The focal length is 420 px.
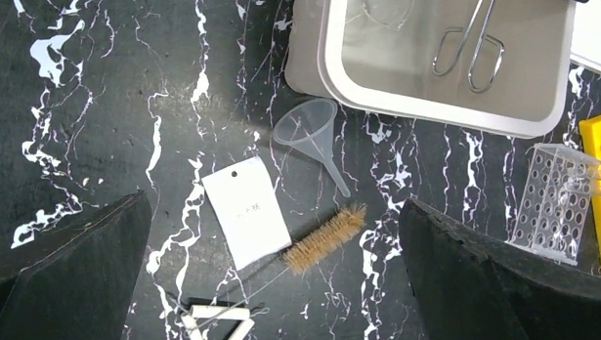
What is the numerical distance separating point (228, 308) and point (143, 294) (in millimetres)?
78

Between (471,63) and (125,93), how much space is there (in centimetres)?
32.7

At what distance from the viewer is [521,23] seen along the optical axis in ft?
1.225

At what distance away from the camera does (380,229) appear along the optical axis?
461mm

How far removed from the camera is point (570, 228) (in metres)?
0.542

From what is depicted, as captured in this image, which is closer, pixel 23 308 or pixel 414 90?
pixel 23 308

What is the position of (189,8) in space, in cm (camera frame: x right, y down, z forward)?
(-9.9, -14.4, 36.5)

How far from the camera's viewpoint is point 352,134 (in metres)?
0.439

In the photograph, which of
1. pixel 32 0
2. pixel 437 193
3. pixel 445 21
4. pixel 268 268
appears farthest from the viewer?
pixel 437 193

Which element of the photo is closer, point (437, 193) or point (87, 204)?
point (87, 204)

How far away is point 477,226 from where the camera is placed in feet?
1.680

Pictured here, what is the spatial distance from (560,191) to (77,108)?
0.546m

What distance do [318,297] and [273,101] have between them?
8.03 inches

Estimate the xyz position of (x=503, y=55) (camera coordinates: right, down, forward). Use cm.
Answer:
(18.4, -10.4, 38.7)

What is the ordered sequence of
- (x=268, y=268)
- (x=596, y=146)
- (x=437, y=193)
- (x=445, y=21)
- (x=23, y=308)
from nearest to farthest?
(x=23, y=308)
(x=268, y=268)
(x=445, y=21)
(x=437, y=193)
(x=596, y=146)

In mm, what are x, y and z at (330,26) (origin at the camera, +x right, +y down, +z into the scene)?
(19, -90, 262)

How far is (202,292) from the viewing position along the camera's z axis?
1.287 feet

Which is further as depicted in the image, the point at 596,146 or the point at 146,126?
the point at 596,146

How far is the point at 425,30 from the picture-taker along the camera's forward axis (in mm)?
458

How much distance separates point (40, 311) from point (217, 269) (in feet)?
1.059

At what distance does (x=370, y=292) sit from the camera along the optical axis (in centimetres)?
46.3

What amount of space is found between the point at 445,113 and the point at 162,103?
232 millimetres

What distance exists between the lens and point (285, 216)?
16.45 inches
